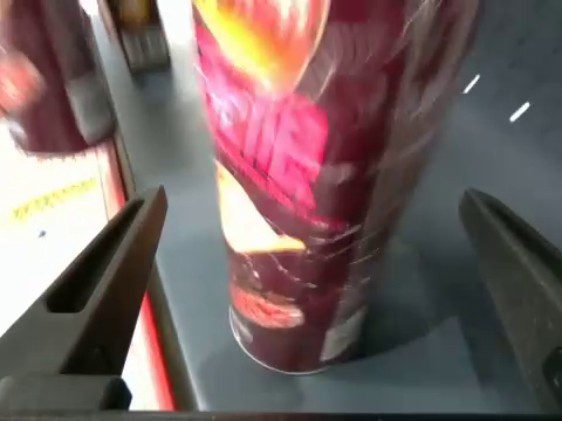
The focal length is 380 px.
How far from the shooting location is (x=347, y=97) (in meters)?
0.08

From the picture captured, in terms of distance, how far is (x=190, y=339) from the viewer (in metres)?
0.20

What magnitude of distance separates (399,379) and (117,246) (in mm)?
155

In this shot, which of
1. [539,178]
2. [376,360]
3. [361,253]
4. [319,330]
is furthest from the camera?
[539,178]

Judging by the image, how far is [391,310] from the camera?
0.22 metres

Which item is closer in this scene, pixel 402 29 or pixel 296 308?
pixel 402 29

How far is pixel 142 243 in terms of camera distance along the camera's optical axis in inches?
3.97

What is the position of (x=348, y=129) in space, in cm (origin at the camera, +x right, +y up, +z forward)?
(1.5, 1.8, 8.4)

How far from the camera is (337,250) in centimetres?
11.6

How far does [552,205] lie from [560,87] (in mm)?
86

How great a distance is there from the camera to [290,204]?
105mm

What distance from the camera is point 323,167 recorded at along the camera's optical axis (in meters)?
0.09

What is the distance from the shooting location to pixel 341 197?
99 millimetres

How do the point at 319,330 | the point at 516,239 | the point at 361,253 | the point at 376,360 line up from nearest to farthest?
the point at 516,239, the point at 361,253, the point at 319,330, the point at 376,360

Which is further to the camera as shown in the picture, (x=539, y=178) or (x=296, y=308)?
(x=539, y=178)

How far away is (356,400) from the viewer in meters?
0.18

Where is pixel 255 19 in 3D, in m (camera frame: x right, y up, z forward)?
(-0.005, 0.037, 0.074)

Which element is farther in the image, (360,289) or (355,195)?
(360,289)

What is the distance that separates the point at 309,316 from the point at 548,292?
0.08 m

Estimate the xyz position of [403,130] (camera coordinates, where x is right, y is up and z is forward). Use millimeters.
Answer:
(28, 18, 87)

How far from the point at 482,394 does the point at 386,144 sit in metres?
0.16

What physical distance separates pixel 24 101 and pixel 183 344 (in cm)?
16.3
